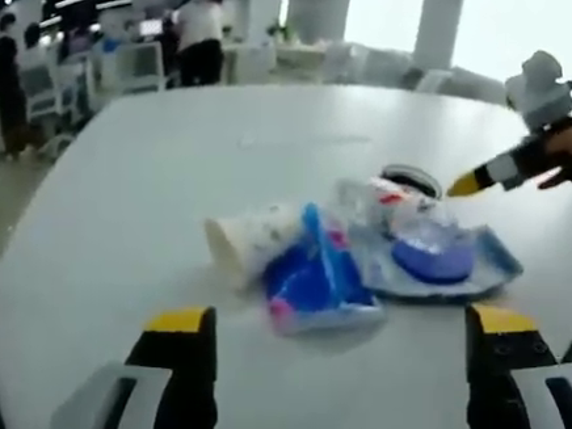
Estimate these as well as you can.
- For the point at (184, 256) and the blue packet located at (308, 285), whose distance to the camera is larger?
- The point at (184, 256).
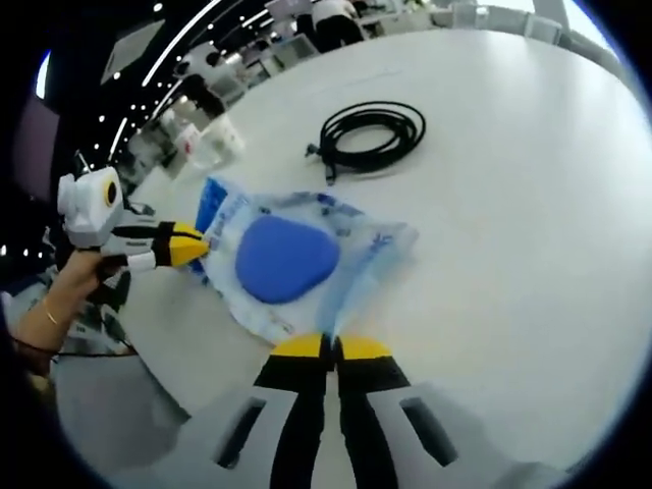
- For the blue packet located at (211, 203) and the point at (336, 377), whose distance to the camera is larger?
- The blue packet located at (211, 203).
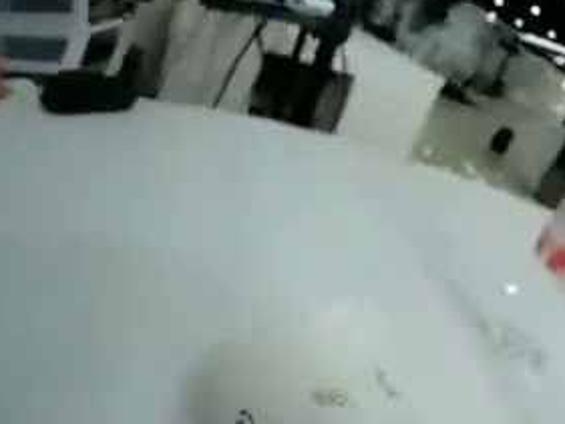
- For the point at (314, 326) and the point at (545, 390), whose distance to the camera is larger?
- The point at (545, 390).
